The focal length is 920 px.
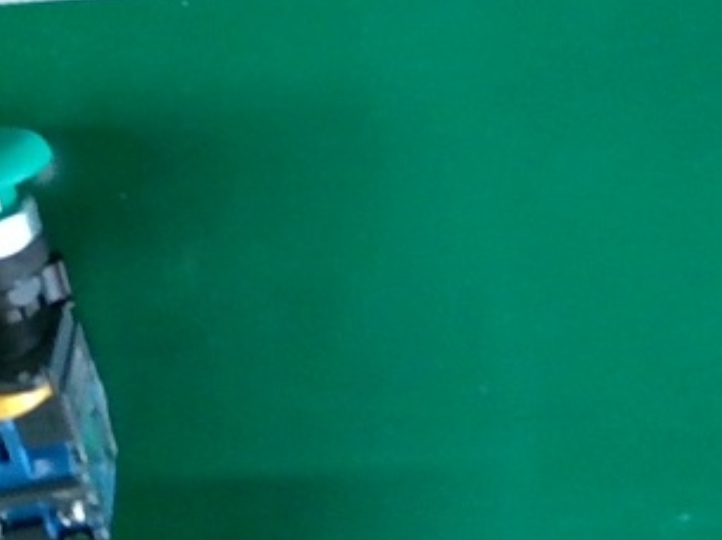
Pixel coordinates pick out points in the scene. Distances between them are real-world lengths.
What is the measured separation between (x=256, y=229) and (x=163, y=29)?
0.043 meters

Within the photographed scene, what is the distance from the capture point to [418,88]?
181 millimetres

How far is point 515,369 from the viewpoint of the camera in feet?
0.668

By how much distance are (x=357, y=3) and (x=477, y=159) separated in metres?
0.039

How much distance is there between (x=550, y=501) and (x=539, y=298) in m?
0.049

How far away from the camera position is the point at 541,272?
0.198 m

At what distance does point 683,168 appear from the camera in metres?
0.196

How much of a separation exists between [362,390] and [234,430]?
0.095ft

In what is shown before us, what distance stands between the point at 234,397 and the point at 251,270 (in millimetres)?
29

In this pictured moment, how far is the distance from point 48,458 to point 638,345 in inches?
4.97

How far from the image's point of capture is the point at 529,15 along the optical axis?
18.1 centimetres

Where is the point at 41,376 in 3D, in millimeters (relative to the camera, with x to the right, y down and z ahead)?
(-55, 18, 151)

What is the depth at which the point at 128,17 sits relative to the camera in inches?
6.56

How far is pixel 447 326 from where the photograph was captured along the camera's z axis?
19.8cm

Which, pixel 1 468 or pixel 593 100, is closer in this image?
pixel 1 468

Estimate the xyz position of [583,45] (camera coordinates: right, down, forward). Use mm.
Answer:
(42, -43, 185)

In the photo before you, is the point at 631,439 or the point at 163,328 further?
the point at 631,439

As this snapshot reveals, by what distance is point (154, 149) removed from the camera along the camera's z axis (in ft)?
0.574

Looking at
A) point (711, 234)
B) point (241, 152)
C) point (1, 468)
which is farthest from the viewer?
point (711, 234)

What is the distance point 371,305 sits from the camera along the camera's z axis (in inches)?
7.62

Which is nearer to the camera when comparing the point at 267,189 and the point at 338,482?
the point at 267,189

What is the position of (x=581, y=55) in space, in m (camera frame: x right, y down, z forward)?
(0.042, -0.042, 0.185)

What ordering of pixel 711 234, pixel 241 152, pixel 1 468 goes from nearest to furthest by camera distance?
pixel 1 468, pixel 241 152, pixel 711 234
